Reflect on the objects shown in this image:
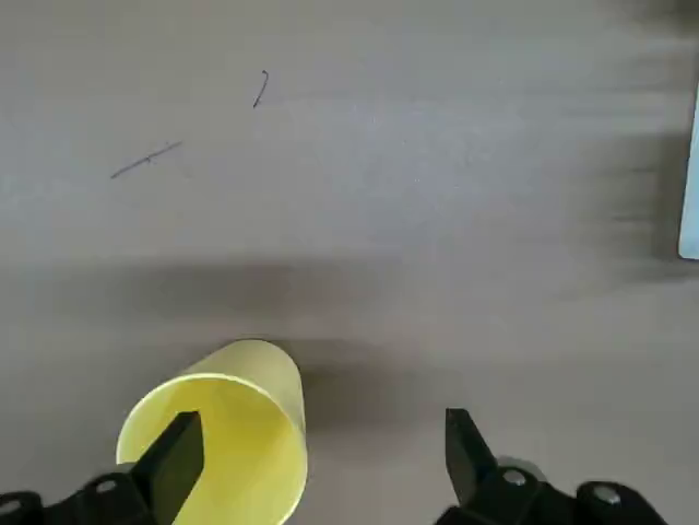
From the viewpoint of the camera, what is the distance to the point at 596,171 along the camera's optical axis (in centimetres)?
24.0

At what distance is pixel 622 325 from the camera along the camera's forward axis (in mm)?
251

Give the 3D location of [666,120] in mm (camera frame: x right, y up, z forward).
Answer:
(179, 81, 238)

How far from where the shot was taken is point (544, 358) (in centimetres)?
25.2

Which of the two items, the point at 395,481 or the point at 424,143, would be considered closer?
the point at 424,143

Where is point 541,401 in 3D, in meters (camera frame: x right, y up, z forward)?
(0.115, -0.083, 0.255)

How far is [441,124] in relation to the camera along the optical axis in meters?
0.236

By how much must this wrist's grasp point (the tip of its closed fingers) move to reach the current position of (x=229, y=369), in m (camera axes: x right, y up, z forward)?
(-0.042, 0.011, 0.021)

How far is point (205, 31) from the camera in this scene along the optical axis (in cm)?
22.7

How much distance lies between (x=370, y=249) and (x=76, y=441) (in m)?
0.210

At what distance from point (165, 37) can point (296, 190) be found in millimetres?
108

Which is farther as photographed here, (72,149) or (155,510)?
(72,149)

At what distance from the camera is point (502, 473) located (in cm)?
9.7

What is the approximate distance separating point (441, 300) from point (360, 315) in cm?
4.8

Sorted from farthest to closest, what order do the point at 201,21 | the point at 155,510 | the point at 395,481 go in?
the point at 395,481, the point at 201,21, the point at 155,510

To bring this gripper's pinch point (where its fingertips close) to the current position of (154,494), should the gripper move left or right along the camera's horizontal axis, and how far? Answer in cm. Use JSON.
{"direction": "left", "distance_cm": 4.1}

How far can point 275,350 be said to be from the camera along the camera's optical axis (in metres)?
0.238

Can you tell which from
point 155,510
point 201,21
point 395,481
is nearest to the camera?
point 155,510

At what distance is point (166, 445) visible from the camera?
0.117 metres

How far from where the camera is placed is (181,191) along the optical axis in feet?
0.776

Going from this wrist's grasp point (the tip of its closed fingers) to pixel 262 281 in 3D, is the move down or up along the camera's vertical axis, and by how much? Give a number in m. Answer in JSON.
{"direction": "up", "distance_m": 0.045}

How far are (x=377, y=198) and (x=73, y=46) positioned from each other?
184 mm

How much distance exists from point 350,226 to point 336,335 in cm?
6.3

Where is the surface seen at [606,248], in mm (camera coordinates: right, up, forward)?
(149, 9, 245)

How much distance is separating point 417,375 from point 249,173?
15.2 cm

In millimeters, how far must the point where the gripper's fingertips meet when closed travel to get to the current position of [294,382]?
66

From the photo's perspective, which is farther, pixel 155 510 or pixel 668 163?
pixel 668 163
